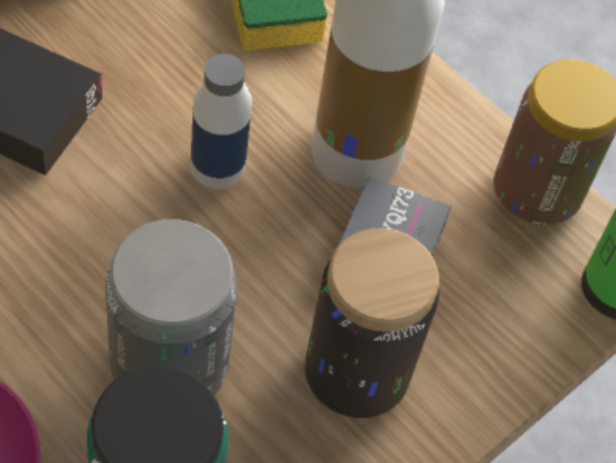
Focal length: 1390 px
the spot at pixel (115, 294) vs the bottle at pixel (221, 123) nearer camera = The spot at pixel (115, 294).
viewer distance to the spot at pixel (245, 142) = 108.2 centimetres.
the spot at pixel (565, 47) ↔ the bottle at pixel (221, 123) distance = 133.9 centimetres.
the spot at pixel (205, 92) distance from lens = 103.3 centimetres.
closest between the spot at pixel (396, 76) and the spot at pixel (565, 47) = The spot at pixel (396, 76).
dist the spot at pixel (245, 142) to the spot at pixel (396, 76) = 14.0 centimetres.
